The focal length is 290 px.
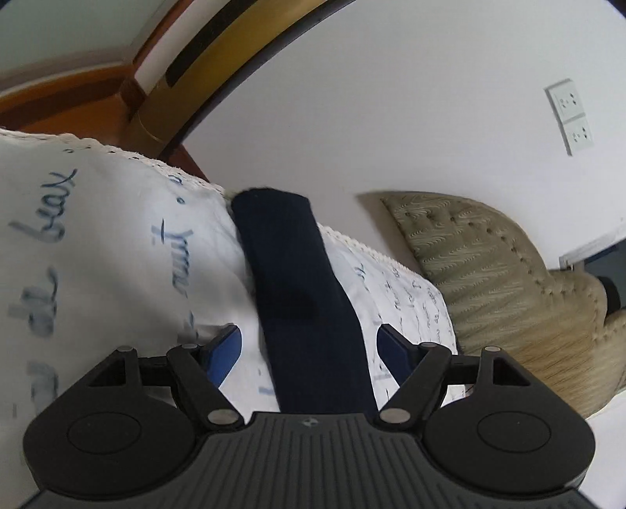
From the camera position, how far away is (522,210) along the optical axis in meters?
0.57

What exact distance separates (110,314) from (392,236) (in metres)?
0.67

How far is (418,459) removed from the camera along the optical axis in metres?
0.04

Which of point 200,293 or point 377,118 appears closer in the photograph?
point 200,293

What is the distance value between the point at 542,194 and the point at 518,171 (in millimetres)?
94

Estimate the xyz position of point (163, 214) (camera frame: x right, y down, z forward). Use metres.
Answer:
(-0.069, -0.022, 0.124)

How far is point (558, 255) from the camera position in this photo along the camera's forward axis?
59.5 cm

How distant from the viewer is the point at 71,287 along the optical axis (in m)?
0.08

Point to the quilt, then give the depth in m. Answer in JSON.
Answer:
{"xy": [98, 254], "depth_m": 0.093}

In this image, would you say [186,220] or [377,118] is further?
[377,118]

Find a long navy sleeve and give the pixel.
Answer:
(297,297)

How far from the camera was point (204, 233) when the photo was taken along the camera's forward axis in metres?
0.14

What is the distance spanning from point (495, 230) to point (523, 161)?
18.5cm

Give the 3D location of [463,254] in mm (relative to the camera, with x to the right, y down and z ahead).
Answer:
(369, -17, 632)

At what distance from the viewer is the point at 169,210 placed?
12.7cm

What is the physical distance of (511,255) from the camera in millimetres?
597

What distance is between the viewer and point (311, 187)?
0.70 m

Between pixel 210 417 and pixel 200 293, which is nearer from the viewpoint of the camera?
pixel 210 417

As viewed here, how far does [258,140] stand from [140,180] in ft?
2.01
